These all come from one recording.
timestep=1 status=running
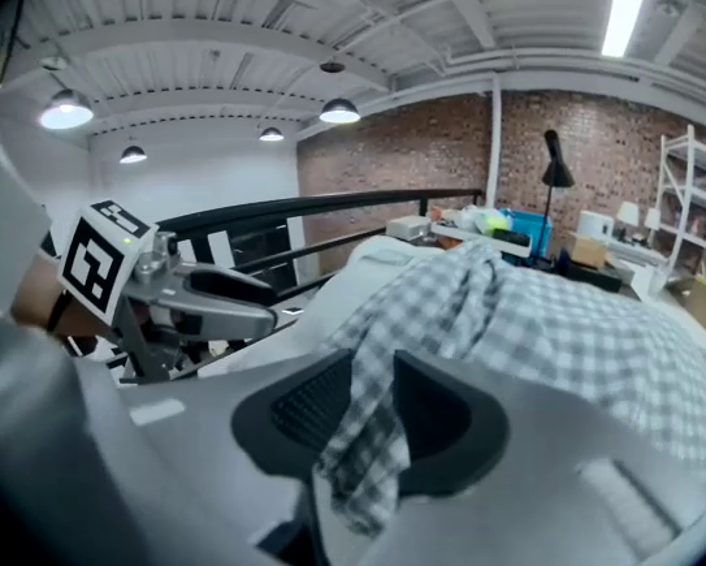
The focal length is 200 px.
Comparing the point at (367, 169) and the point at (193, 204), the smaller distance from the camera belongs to the point at (367, 169).
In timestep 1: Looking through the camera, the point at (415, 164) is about 9.1 feet away.
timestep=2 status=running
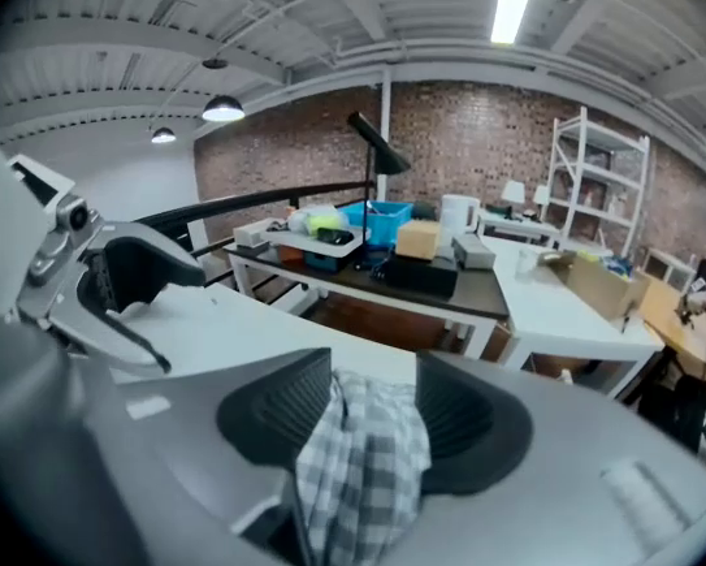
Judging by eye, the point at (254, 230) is 2.8 feet from the camera.
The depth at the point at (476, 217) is 2.8 feet.
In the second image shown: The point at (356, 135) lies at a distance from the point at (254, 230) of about 7.8 feet.
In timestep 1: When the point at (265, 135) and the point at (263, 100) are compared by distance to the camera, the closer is the point at (263, 100).
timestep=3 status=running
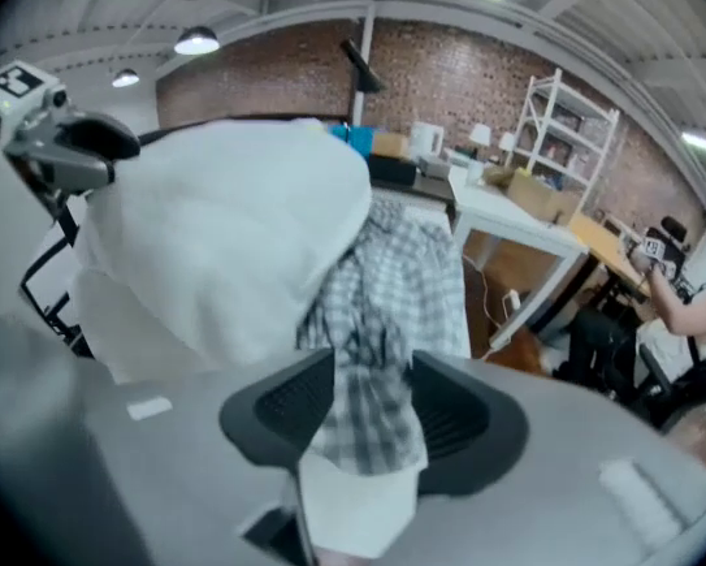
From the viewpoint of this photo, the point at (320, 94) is 6.7 feet away.
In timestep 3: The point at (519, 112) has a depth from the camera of 4.5 feet.
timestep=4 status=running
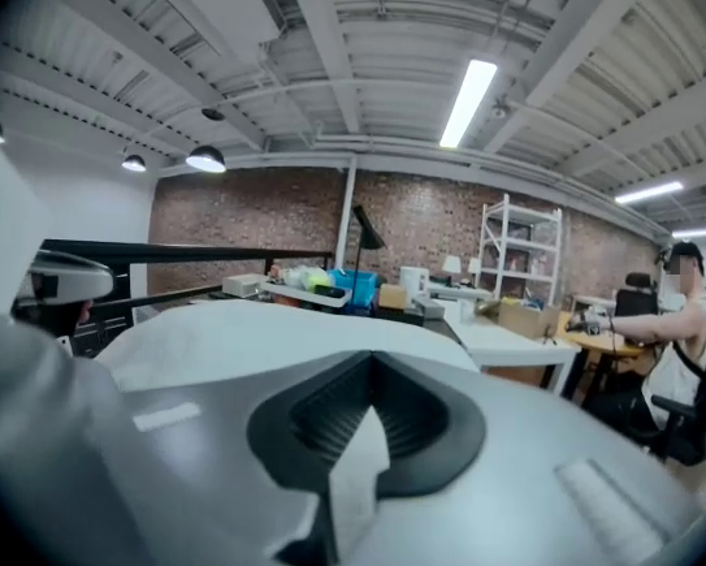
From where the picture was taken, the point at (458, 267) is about 6.6 feet away.
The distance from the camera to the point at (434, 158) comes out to 8.1 feet.
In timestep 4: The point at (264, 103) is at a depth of 6.6 feet.
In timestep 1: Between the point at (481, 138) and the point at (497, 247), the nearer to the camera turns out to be the point at (497, 247).
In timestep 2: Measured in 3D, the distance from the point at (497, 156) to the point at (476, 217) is 5.8 feet.
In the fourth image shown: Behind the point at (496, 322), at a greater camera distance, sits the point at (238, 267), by 8.4 feet.
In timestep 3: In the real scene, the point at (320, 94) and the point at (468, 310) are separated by 10.7 feet, point to point.
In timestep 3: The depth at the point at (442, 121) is 6.1 feet.
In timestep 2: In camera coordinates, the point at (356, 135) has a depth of 7.5 feet.
